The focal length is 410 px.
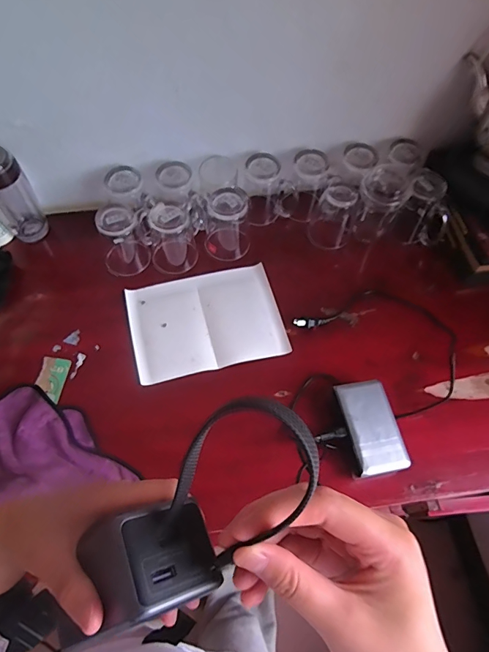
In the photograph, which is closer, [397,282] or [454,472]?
[454,472]

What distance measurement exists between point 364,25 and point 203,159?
0.971ft

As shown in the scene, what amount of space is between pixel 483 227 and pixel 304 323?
1.092 ft

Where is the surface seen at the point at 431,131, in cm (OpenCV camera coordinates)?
(31.6, -32.7, 74.6)

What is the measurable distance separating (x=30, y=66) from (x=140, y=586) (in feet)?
2.21

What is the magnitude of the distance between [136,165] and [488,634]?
4.796 ft

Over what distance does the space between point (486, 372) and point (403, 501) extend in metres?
0.25

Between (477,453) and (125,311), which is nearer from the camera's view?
(477,453)

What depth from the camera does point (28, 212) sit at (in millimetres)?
741

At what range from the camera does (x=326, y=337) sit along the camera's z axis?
26.56 inches

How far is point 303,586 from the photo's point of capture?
0.17 meters

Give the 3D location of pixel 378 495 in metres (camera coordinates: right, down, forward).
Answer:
(0.183, 0.234, 0.558)

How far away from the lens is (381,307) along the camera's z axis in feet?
2.31

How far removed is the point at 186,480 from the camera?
18.2cm

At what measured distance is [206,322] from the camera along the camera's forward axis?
0.68m

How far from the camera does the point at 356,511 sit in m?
0.18

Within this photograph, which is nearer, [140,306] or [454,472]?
[454,472]

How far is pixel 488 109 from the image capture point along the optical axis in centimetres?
67.0

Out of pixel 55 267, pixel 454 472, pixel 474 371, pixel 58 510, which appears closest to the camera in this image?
pixel 58 510

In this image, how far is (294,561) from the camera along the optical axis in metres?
0.17

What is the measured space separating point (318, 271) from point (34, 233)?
0.52m

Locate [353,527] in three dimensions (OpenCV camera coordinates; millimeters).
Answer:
(48, 89, 177)

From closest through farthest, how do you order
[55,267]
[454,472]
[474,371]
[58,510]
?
[58,510] → [454,472] → [474,371] → [55,267]
